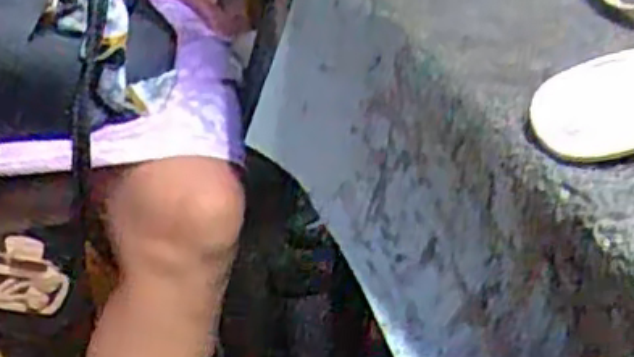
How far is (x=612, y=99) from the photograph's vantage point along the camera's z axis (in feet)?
1.372

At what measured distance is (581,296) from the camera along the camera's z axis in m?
0.394

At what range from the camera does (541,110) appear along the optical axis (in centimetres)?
42.8

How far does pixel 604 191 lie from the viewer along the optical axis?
0.399 metres

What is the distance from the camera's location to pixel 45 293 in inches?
32.07

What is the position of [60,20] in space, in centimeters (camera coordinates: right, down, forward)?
(-23.7, -14.6, 83.7)

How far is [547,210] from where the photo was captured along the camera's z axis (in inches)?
16.26

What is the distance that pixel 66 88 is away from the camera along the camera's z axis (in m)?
0.884

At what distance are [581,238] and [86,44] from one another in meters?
0.587

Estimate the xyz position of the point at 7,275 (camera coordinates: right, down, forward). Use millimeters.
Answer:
(-267, 83, 793)

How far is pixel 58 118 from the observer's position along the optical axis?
901 mm

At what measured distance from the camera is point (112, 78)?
2.894ft

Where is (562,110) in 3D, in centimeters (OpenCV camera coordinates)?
(11.0, -3.1, 42.3)

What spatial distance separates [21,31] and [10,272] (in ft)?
0.728
